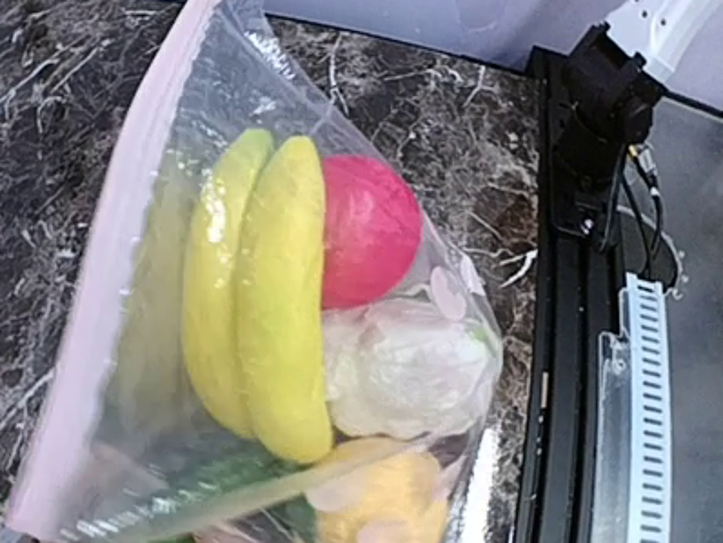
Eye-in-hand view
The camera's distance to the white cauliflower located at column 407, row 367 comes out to 27.1 centimetres.
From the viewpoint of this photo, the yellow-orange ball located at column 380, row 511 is 26.6 centimetres away.
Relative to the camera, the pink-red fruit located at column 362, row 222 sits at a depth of 28.4 centimetres.
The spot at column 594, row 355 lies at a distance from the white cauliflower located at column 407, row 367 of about 27.0 centimetres.
